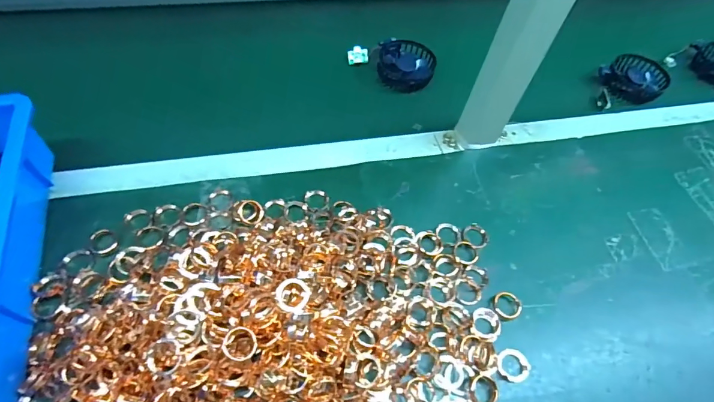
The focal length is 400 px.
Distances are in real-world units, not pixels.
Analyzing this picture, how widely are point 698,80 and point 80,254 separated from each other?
92.5cm

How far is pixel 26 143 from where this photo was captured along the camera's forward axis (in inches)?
15.22

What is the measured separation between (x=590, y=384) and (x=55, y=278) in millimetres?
514

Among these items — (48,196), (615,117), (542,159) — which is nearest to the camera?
(48,196)

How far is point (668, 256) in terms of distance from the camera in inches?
18.07

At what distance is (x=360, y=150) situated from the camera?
19.92 inches

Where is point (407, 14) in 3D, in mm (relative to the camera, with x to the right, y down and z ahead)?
(92, -342, 732)

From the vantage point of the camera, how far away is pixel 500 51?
41.6cm

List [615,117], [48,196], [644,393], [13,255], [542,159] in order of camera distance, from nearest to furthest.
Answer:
[13,255] < [644,393] < [48,196] < [542,159] < [615,117]

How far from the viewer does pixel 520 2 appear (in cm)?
37.6

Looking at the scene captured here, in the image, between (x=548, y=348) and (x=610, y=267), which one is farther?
(x=610, y=267)

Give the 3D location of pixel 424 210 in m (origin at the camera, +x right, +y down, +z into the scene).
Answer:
(0.078, 0.012, 0.465)

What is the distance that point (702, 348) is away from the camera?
1.340ft

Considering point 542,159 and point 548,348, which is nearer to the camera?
point 548,348

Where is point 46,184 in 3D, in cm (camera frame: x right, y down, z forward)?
(-32.4, -1.7, 41.8)

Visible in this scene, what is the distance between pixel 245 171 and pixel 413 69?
0.30 meters

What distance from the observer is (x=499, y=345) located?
1.290 ft

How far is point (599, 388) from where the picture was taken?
0.37m

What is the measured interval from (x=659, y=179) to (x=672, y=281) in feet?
0.48

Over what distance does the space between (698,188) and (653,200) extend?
74 millimetres

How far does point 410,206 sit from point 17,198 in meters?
0.38

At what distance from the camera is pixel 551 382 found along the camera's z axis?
37.3 centimetres

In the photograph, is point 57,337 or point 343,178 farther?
point 343,178
